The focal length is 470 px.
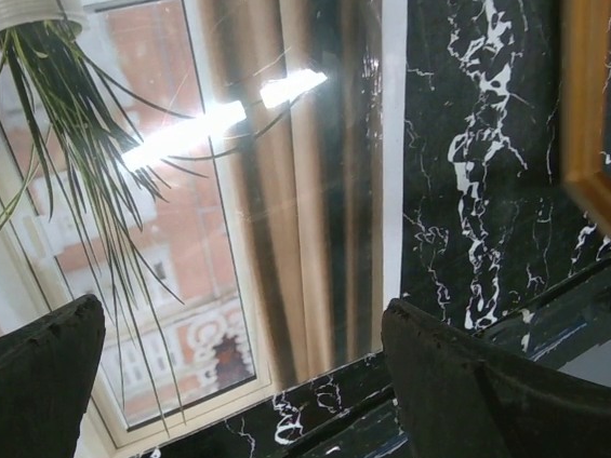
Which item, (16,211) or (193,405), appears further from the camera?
(193,405)

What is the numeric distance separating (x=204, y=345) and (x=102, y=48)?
0.196 metres

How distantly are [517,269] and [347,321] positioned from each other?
0.187 meters

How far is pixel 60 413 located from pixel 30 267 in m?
0.158

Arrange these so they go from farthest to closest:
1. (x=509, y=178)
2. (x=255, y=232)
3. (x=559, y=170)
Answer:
(x=559, y=170)
(x=509, y=178)
(x=255, y=232)

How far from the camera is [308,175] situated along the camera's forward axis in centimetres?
29.9

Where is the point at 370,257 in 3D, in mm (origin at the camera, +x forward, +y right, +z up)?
(355, 47, -22)

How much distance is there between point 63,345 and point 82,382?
1.9 centimetres

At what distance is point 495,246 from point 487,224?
0.030 m

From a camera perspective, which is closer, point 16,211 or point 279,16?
point 16,211

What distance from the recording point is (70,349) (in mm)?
112

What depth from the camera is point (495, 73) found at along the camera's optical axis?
34.5 centimetres

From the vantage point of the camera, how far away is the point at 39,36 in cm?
19.7

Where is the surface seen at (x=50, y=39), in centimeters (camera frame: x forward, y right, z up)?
(20.0, -11.5, 8.6)

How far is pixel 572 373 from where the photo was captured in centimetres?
60.8

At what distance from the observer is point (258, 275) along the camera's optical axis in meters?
0.312

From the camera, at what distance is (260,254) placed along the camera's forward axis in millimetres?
306

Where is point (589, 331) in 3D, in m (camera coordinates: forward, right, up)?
(0.583, 0.331, -0.120)

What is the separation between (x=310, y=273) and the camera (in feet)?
1.095

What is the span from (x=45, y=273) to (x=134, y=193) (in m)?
0.066

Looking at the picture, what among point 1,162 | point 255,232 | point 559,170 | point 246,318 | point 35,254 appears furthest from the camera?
point 559,170

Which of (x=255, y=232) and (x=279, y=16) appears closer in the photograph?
(x=279, y=16)

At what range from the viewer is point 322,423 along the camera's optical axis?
0.421m
